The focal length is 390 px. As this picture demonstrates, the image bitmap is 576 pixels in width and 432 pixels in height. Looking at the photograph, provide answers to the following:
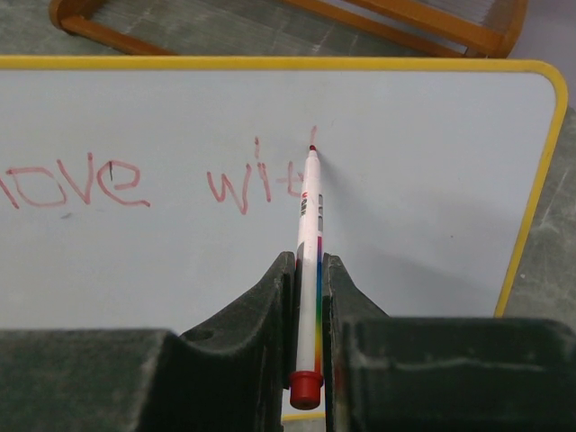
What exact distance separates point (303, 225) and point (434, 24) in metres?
0.270

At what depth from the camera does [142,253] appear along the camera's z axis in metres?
0.241

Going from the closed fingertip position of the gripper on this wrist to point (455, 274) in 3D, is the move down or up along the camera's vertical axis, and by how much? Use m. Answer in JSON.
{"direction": "down", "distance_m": 0.021}

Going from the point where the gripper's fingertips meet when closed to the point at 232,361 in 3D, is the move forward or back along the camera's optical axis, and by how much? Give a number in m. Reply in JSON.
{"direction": "back", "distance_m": 0.094}

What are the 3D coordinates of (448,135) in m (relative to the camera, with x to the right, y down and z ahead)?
(0.088, -0.044, 0.206)

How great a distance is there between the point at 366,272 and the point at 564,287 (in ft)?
0.974

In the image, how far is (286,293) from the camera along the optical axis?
0.373 feet

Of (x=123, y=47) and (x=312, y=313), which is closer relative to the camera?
(x=312, y=313)

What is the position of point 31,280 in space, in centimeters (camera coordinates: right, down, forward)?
(-15.3, 3.9, 25.0)

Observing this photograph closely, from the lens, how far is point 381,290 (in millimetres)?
258

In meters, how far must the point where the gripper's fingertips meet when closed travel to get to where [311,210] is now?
0.025

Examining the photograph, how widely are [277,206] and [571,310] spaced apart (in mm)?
366

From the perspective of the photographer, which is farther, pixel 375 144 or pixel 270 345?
pixel 375 144

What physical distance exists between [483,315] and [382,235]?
11.1 centimetres

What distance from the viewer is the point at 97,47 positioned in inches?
19.97

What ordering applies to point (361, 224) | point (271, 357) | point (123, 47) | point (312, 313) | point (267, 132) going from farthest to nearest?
point (123, 47) > point (361, 224) > point (267, 132) > point (312, 313) > point (271, 357)

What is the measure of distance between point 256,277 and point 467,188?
14.1 centimetres

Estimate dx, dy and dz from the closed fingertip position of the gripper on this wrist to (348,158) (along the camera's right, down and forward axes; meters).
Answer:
(0.024, -0.050, 0.064)

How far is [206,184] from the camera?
0.722 ft

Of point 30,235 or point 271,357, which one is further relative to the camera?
point 30,235

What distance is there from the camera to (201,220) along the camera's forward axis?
23.1 centimetres

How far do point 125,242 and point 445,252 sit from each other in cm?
19.7

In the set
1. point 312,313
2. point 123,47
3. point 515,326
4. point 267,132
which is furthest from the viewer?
point 123,47

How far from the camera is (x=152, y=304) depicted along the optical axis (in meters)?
0.260

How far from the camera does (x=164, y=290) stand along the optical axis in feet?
0.835

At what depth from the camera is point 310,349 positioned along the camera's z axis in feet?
0.362

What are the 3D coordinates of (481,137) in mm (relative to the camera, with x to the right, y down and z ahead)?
(108, -44, 206)
